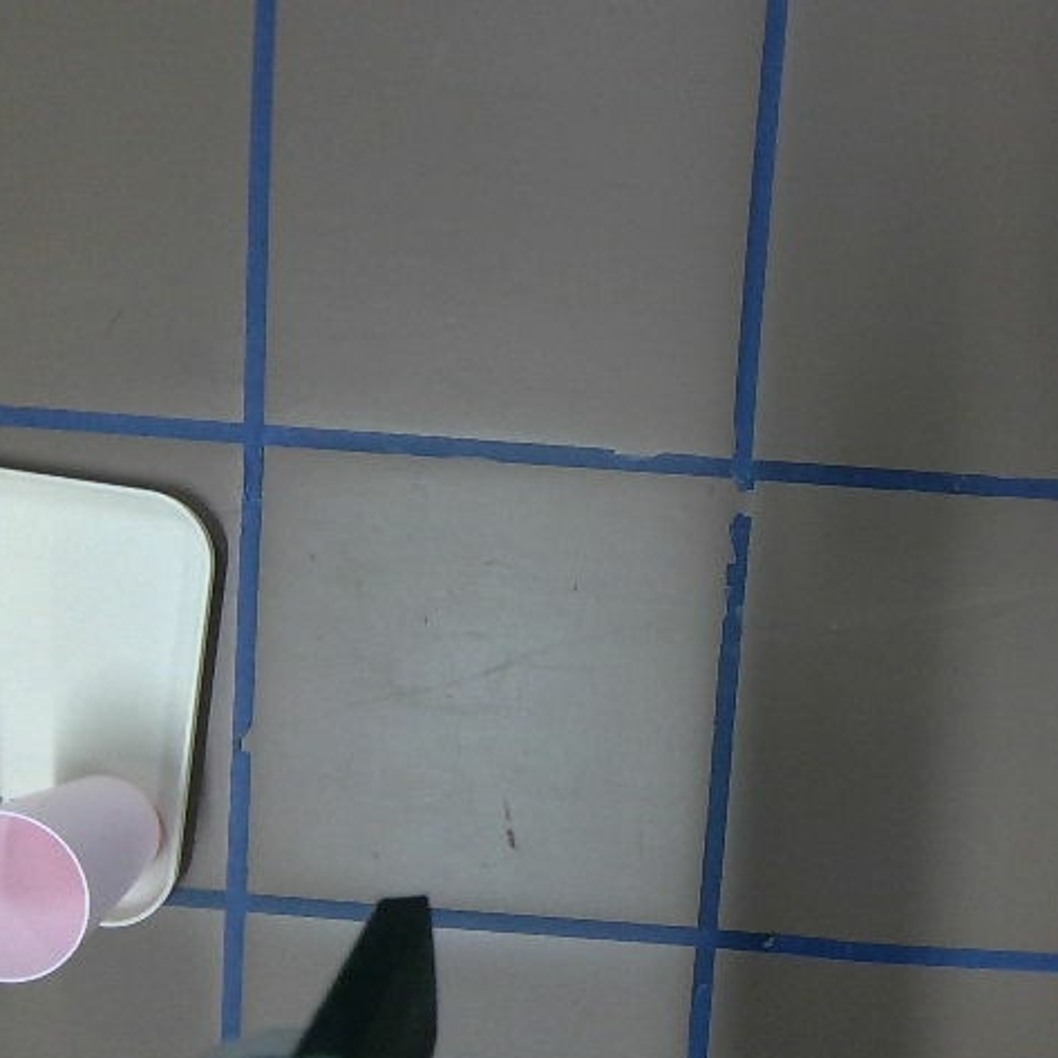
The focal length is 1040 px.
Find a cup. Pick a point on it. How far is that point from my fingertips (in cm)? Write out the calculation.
Where the fingertips would meet: pixel (744, 912), depth: about 16.0 cm
Cup: pixel (39, 866), depth: about 48.2 cm
Forward = object depth - fingertip depth = 48.2 - 16.0 = 32.2 cm
Right of the fingertips: about -30.4 cm
Down from the fingertips: about 9.5 cm
Straight-line distance = sqrt(forward^2 + right^2 + down^2) = sqrt(32.2^2 + (-30.4)^2 + 9.5^2) = 45.3 cm
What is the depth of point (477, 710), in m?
0.521
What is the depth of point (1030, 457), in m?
0.505
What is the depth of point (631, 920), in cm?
53.0
